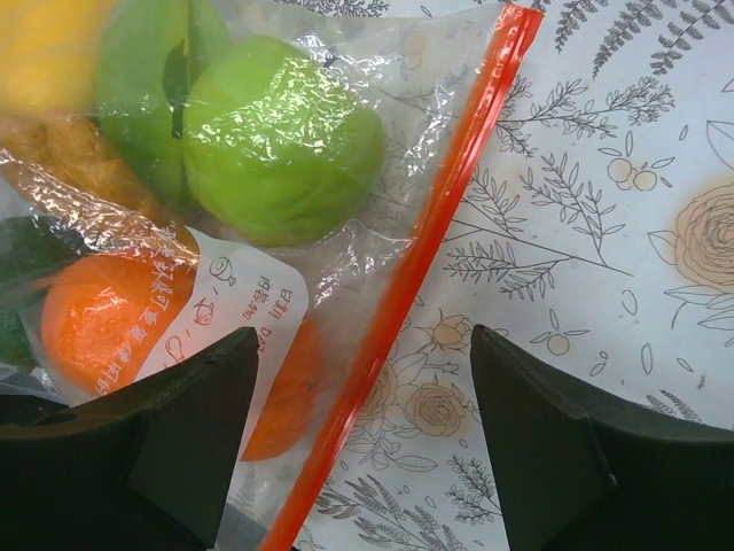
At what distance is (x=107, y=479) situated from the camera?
6.5cm

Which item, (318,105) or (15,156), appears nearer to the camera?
(318,105)

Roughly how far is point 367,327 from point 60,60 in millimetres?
161

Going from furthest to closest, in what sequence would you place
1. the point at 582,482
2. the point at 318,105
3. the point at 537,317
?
1. the point at 537,317
2. the point at 318,105
3. the point at 582,482

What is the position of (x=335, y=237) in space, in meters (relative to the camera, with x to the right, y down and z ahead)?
(-0.012, -0.016, 0.170)

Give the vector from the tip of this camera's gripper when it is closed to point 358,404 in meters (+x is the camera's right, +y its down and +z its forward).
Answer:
(-0.002, 0.031, 0.033)

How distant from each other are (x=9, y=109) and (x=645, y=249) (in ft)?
0.846

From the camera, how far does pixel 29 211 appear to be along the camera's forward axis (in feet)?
0.606

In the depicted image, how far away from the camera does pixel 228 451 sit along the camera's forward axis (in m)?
0.120

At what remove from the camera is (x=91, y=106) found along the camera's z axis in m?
0.166

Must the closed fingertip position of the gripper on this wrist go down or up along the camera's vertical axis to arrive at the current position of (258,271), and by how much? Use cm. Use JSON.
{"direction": "up", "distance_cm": 2.3}

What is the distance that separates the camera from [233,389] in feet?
0.406

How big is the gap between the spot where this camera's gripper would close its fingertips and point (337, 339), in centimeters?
2.7

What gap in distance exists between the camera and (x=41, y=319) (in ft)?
0.645

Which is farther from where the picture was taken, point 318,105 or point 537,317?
point 537,317

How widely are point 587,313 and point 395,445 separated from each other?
11.2cm

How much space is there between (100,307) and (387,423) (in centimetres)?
14.2

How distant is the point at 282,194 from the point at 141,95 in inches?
2.73

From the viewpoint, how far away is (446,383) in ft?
0.705

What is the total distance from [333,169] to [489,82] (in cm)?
6.2

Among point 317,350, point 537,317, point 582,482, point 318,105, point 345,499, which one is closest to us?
point 582,482

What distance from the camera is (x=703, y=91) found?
0.558 feet

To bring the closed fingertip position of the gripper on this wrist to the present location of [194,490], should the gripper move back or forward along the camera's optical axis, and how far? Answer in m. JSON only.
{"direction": "back", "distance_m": 0.052}

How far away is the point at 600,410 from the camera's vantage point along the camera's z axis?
80 mm

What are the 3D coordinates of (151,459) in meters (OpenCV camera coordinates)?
(-0.038, 0.031, 0.078)

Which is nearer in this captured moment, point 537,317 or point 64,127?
point 64,127

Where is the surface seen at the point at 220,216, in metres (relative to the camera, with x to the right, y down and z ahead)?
(-0.055, -0.024, 0.168)
